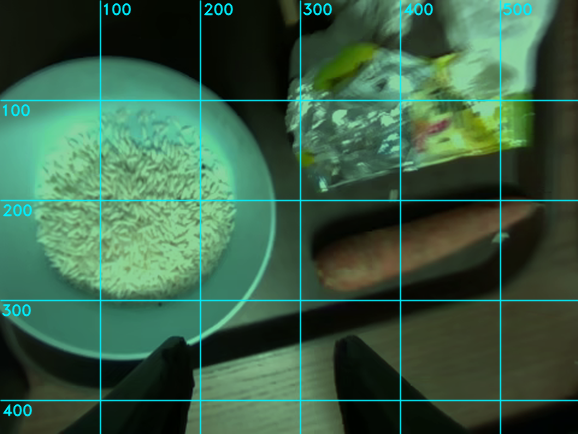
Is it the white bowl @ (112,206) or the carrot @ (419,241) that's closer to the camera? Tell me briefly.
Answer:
Closer: the white bowl
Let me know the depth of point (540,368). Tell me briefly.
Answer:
Roughly 0.283 meters.
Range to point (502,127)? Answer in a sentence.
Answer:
It's roughly 0.219 meters from the lens.
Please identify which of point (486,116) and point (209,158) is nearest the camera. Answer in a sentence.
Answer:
It looks like point (209,158) is nearer.
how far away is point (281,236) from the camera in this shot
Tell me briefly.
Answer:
Approximately 0.214 meters.
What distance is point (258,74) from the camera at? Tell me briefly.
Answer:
0.192 meters.
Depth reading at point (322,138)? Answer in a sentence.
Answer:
I'd estimate 0.189 meters.
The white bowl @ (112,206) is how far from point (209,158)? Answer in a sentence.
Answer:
They're about 0.051 meters apart.
